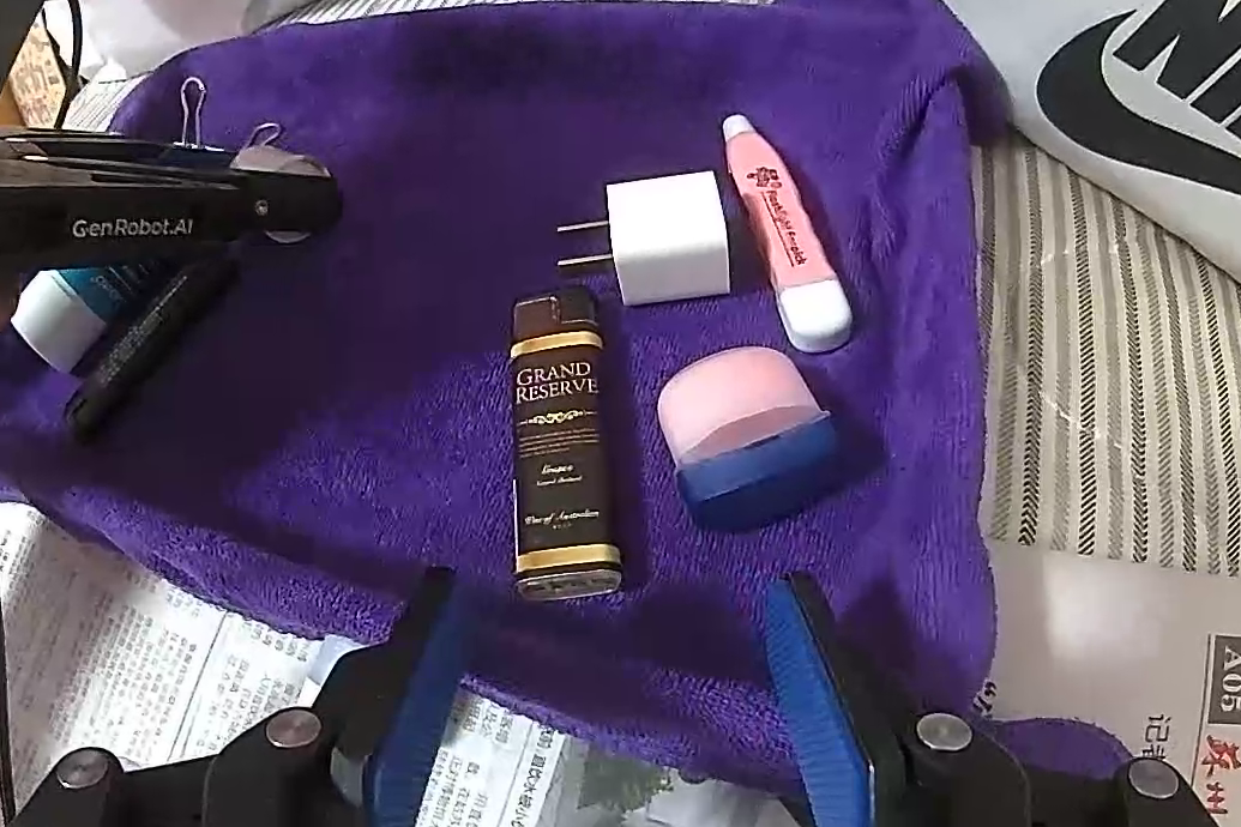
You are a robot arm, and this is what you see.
**Question:** How far does the white charger plug at column 672, row 240 sit from the striped sheet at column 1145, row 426?
A) 13.6 cm B) 1.4 cm C) 2.9 cm D) 6.3 cm
**Answer:** A

**Question:** Edge to edge, how wide is the brown lighter? Measure in cm.
**Answer:** 2.2 cm

**Question:** As seen in the photo, which lies farther from the camera: the pink tube or the pink-and-blue block?
A) the pink tube B) the pink-and-blue block
**Answer:** A

**Question:** Give the 3D distance separating the white Nike bag at column 1205, row 66 and the brown lighter at column 564, row 450.
A) 19.8 cm B) 11.2 cm
**Answer:** A

